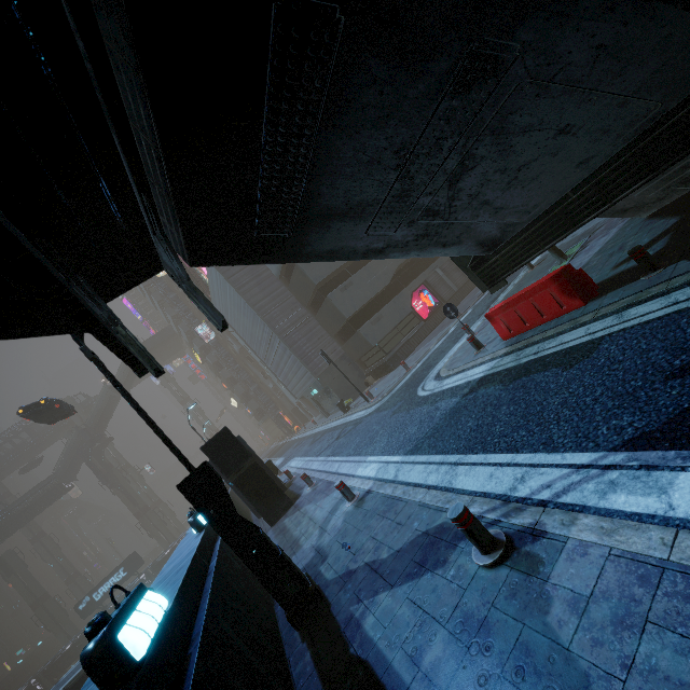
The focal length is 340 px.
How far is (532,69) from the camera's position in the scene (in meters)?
3.32

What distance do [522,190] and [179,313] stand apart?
50.7m

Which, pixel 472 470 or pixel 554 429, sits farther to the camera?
pixel 472 470

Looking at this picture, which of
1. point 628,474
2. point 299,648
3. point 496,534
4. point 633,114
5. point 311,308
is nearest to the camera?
point 628,474

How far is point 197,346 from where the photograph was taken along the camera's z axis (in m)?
49.4

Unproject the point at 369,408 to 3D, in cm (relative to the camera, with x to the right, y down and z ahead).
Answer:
(127, 330, 1806)

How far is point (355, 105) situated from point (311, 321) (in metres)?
22.7

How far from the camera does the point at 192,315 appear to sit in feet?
148

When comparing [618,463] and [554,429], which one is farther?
[554,429]

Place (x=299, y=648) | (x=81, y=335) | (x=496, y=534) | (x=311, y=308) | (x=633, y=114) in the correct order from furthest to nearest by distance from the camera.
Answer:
(x=311, y=308), (x=81, y=335), (x=299, y=648), (x=633, y=114), (x=496, y=534)

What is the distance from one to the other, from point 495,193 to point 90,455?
204ft

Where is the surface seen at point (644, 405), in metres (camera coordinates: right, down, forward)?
(3.42, 0.70, 3.94)

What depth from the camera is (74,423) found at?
6725 centimetres

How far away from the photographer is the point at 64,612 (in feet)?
161

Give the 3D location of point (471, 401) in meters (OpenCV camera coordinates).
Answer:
(2.93, 1.31, 7.99)

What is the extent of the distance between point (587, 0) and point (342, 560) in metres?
7.93

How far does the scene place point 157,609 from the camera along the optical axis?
3.32 meters

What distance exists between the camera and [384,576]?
5.00m

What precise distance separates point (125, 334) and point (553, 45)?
6.10 meters

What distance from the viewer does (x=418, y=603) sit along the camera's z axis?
4.06m

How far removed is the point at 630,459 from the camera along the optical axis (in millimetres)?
3496

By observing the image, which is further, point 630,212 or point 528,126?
point 630,212

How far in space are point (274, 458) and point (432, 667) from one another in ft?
117
